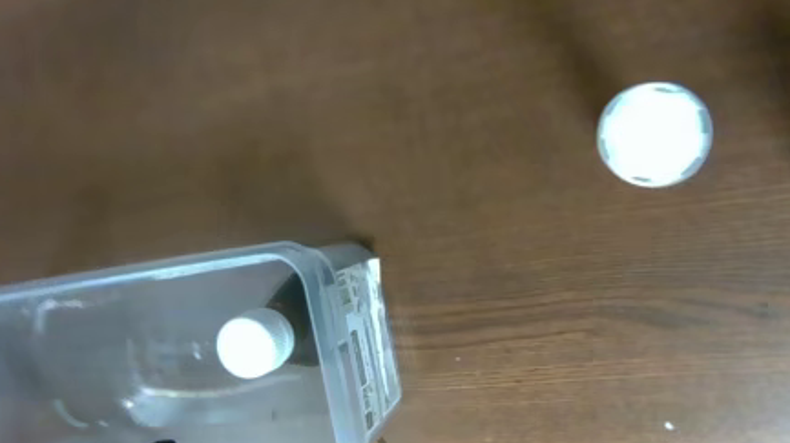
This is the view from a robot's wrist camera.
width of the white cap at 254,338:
0.036 m
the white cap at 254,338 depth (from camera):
0.272 m
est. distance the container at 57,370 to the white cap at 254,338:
0.291 m
